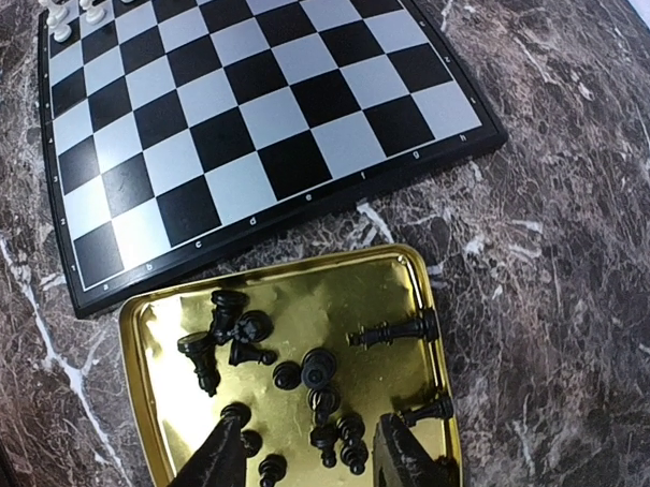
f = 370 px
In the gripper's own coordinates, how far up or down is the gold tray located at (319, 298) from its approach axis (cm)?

2.4 centimeters down.

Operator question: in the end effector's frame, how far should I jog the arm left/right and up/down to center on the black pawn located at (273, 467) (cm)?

2.0 centimeters left / 10.2 centimeters down.

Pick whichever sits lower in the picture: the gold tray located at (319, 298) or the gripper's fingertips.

The gripper's fingertips.

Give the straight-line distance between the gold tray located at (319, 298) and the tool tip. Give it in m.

0.107 meters.

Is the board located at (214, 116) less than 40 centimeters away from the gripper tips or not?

Yes.

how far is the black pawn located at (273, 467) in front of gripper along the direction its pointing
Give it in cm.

4.7 centimeters.

